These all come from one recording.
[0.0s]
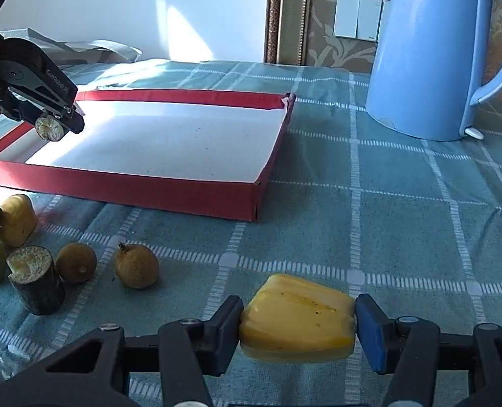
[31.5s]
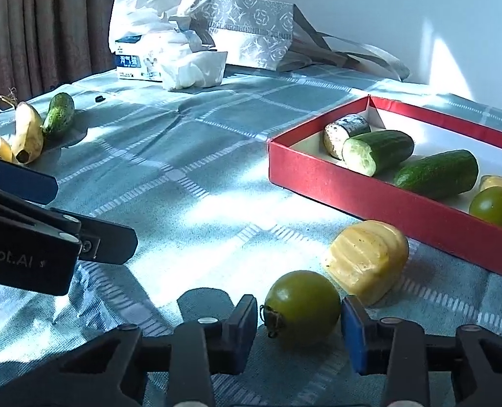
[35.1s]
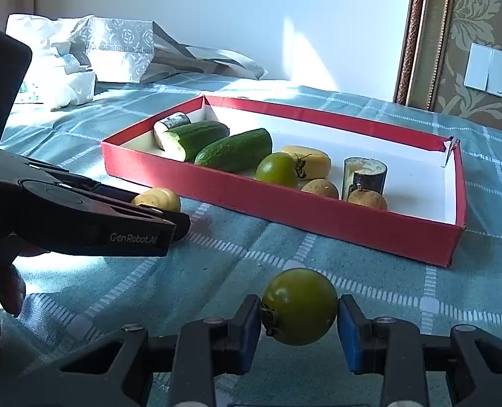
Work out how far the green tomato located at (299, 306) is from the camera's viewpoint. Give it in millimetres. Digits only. 129
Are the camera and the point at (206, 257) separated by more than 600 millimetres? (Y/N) N
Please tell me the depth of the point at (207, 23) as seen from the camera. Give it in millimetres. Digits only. 847
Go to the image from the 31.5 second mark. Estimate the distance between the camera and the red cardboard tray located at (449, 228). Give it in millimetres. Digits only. 196
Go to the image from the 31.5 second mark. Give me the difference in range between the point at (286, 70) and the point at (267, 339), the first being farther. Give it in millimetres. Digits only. 406
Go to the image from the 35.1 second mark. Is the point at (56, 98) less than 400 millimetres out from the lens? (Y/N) N
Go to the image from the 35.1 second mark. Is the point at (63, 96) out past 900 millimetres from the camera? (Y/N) N
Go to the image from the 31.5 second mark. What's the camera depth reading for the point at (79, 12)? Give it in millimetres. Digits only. 908
